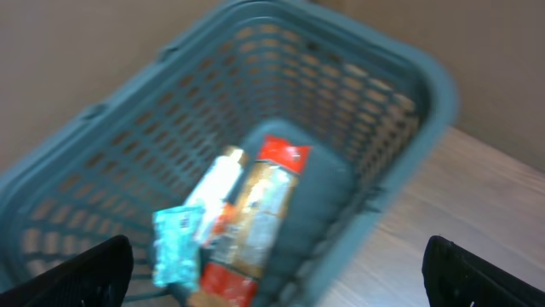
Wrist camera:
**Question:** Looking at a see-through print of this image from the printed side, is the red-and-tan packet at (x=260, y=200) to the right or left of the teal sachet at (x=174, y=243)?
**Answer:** right

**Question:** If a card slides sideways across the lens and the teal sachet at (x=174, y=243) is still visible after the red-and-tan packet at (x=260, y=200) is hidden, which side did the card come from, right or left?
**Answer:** right

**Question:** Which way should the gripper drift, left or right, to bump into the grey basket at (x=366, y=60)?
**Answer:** right

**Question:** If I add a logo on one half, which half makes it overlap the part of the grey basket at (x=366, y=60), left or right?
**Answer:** right

